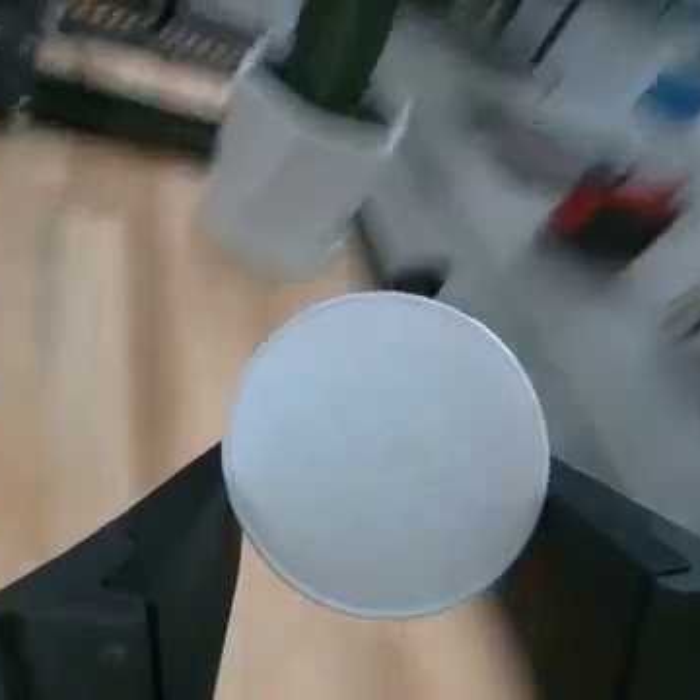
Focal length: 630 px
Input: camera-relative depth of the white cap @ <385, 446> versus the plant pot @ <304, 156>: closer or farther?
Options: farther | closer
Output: closer
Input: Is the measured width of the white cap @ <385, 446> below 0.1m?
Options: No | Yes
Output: Yes
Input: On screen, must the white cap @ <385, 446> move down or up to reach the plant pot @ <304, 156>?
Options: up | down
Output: up
